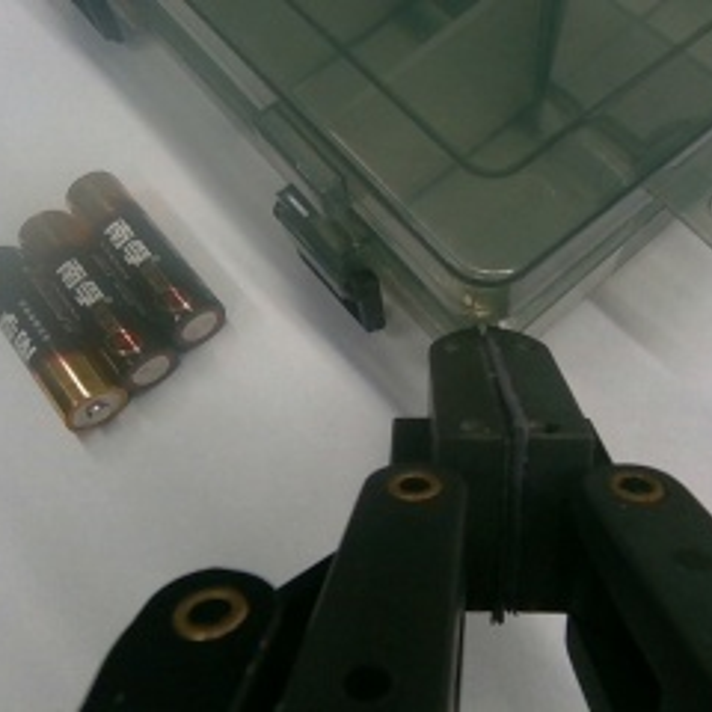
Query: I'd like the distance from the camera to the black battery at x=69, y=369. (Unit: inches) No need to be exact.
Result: 5 in.
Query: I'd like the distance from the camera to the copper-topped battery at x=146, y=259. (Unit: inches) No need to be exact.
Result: 6 in.
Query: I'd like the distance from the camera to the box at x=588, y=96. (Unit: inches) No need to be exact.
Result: 5 in.
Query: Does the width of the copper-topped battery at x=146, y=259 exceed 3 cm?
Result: No
